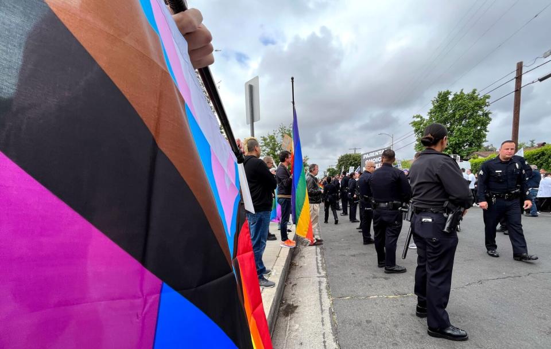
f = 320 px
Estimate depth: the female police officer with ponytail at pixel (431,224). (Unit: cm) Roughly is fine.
Maybe 265 cm.
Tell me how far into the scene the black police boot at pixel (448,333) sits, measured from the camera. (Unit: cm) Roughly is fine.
It's roughly 252 cm from the lens.
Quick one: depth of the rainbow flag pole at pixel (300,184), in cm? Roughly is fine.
Close to 464 cm.
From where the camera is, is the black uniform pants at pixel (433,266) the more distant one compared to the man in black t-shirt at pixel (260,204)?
no
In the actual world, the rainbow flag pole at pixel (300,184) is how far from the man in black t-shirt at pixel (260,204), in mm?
About 1257 mm apart.
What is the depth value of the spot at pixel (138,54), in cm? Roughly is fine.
I'd estimate 101 cm.
